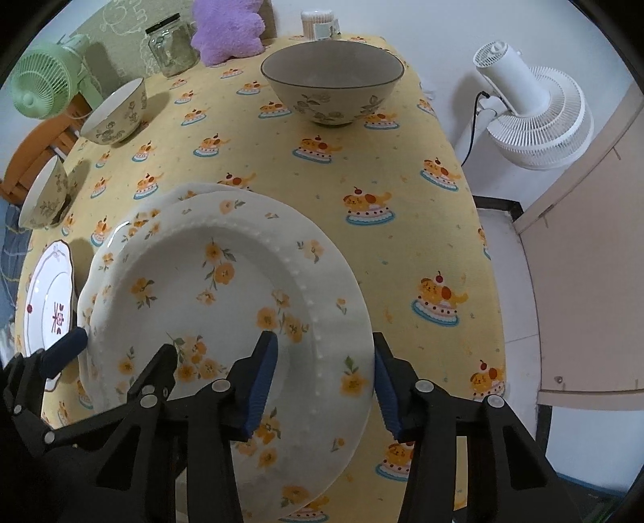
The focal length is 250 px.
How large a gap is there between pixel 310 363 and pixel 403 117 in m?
0.253

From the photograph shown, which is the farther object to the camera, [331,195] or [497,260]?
[497,260]

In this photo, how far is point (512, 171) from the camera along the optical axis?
2.288 ft

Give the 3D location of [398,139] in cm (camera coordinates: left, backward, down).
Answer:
(-7.5, -20.4, -13.1)

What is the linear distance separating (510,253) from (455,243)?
1070 millimetres

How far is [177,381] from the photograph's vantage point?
0.429ft

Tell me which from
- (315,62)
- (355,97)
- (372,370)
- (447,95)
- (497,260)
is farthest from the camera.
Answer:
(497,260)

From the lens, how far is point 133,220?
0.154 meters

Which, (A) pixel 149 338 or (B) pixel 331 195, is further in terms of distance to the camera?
(B) pixel 331 195

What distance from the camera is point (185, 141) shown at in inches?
8.78

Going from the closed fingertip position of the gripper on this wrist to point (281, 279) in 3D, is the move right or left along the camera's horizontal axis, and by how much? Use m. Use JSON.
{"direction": "left", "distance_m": 0.021}

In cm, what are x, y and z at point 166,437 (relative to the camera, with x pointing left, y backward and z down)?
(5.0, -5.5, 5.2)

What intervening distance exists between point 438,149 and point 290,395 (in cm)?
24.0

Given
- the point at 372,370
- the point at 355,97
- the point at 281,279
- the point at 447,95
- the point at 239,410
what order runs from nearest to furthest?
the point at 239,410 → the point at 372,370 → the point at 281,279 → the point at 355,97 → the point at 447,95

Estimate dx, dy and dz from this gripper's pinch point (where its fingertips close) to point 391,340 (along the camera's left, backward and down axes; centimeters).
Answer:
(-4.4, -2.3, 0.5)

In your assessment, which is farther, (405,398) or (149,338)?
(149,338)

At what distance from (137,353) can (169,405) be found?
0.099m

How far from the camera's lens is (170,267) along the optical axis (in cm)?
14.0

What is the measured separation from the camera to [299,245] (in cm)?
12.2

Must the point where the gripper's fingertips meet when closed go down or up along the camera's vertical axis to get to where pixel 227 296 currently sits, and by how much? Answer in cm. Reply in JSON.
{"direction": "up", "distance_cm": 2.4}

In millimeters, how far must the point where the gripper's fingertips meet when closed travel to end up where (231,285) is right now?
64

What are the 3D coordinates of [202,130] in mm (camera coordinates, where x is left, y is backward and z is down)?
(135, -226, -168)

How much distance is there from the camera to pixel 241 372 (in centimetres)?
8.4

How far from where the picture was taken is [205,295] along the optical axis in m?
0.144

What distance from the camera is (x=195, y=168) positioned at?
0.206m

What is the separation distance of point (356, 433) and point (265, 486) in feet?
0.178

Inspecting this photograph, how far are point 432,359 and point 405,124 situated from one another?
223 millimetres
